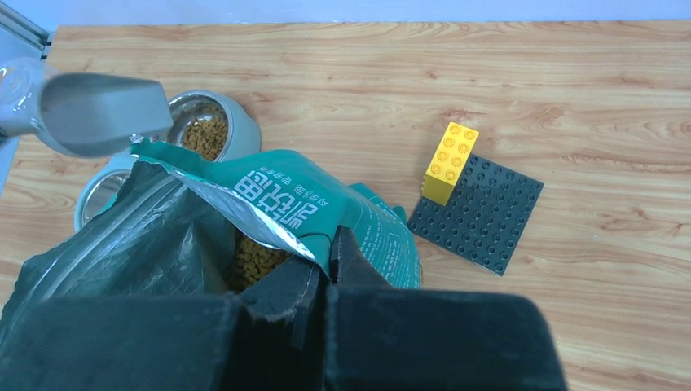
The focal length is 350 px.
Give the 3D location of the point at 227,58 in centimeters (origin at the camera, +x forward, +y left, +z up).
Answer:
(57.5, 18.9, 22.3)

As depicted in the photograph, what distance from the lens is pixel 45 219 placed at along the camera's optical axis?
57.1 centimetres

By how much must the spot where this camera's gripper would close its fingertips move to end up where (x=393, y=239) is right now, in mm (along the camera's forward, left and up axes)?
(21, -31, -4)

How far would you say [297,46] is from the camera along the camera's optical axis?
55.4 centimetres

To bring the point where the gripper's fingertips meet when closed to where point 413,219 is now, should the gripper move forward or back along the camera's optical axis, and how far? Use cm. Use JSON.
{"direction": "forward", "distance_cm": 30.3}

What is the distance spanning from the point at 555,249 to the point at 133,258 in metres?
0.47

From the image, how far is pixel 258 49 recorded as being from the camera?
0.57 metres

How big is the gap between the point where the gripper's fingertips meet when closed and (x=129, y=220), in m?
0.29

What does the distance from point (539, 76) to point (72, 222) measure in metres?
0.74

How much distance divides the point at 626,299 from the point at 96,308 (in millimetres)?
515

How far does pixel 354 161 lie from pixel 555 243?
274mm

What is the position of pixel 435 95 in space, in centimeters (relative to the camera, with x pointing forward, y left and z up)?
(49.3, -13.2, 13.8)

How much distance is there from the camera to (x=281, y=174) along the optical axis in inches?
5.43

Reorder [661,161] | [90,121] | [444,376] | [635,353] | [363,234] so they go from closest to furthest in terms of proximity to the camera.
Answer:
[444,376] < [363,234] < [90,121] < [635,353] < [661,161]

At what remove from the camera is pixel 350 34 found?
541mm

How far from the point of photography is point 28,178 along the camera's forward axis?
596 mm

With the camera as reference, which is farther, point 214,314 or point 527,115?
point 527,115

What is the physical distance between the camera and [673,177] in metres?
0.41

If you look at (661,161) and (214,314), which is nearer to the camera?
(214,314)

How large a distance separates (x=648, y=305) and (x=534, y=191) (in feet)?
0.57

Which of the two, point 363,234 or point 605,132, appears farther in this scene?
point 605,132

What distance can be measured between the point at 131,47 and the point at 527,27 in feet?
2.14

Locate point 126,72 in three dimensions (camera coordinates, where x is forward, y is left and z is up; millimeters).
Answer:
(608, 378, 212)

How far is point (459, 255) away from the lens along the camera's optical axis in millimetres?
434

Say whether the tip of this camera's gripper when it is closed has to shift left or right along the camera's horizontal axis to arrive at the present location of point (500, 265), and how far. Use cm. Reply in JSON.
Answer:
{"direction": "right", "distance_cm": 19.7}

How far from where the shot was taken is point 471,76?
1.608 ft

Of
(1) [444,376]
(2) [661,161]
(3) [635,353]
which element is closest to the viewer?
(1) [444,376]
